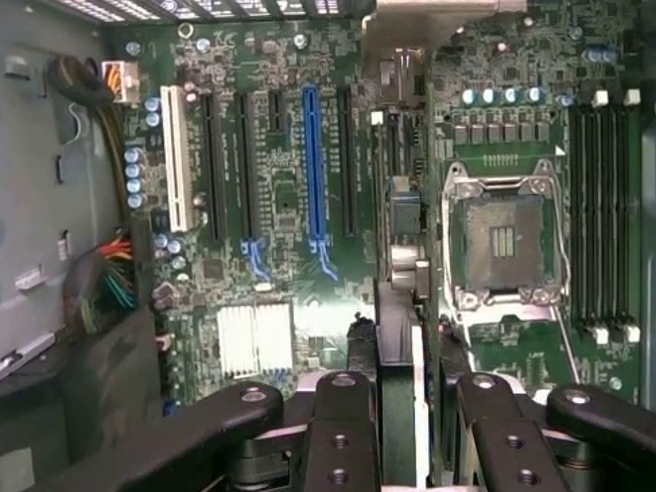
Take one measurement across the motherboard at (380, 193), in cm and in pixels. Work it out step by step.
Real span ≈ 31.7 cm
Opposite edges: (130, 196), (639, 191)
Apparent span = sqrt((639 - 130)^2 + (196 - 191)^2) = 509 px
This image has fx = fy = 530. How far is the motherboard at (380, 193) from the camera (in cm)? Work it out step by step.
Depth = focal length * real span / apparent span = 530 * 31.7 / 509 = 33.0 cm
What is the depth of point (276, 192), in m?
0.33
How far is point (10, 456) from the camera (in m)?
0.20
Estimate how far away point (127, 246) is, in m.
0.30
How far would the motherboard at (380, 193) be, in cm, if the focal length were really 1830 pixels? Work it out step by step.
Depth = focal length * real span / apparent span = 1830 * 31.7 / 509 = 114.0 cm
